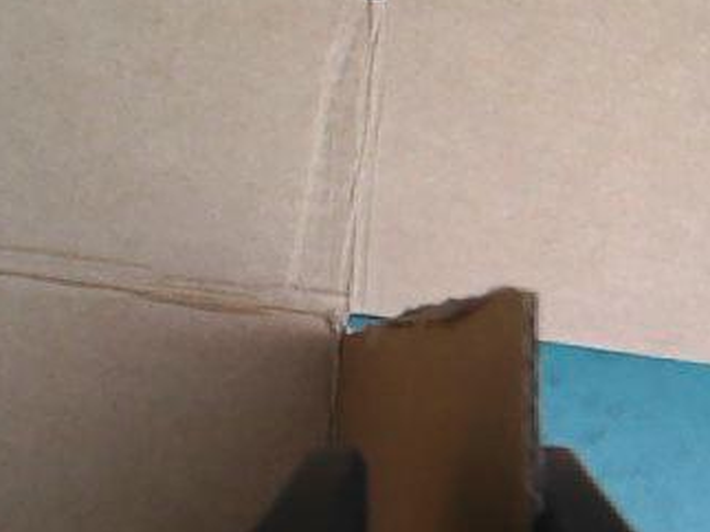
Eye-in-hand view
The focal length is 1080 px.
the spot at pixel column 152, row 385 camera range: 7 inches
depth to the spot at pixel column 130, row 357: 7 inches
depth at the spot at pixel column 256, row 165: 8 inches
